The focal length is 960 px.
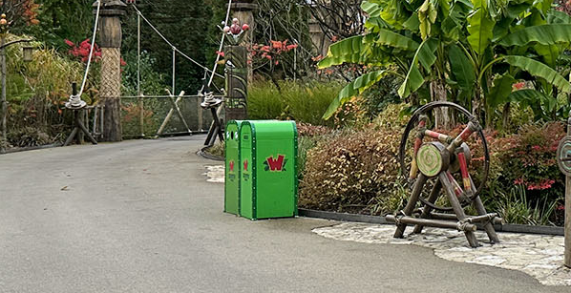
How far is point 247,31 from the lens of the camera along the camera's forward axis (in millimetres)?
20157

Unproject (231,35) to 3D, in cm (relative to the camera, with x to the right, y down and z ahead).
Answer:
(-117, -240, 2081)

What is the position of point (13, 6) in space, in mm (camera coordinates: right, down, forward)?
(-8085, -4190, 28790)

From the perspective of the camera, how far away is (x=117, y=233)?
34.8ft

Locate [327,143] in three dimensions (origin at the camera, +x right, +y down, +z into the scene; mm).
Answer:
(571, -42, 12926)

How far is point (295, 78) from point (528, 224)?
1509 centimetres

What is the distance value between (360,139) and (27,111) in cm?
1548

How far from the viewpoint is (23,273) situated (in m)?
8.47

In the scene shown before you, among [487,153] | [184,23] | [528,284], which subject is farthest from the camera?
[184,23]

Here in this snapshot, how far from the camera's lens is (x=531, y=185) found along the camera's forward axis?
10.6 m

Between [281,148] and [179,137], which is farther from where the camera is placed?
[179,137]

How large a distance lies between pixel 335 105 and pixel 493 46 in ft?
7.30

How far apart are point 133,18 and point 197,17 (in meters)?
2.61

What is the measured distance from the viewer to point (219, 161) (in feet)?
64.6

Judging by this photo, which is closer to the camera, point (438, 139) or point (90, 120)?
point (438, 139)

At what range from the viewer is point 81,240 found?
1012 cm

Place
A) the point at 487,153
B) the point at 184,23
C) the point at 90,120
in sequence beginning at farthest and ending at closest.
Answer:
the point at 184,23 → the point at 90,120 → the point at 487,153

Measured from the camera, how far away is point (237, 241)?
32.7 ft

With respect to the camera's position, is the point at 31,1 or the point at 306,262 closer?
the point at 306,262

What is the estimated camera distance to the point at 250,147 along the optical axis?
450 inches

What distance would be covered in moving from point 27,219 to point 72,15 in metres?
25.8

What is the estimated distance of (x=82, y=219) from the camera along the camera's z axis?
11666mm

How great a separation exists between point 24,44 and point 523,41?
54.7 ft
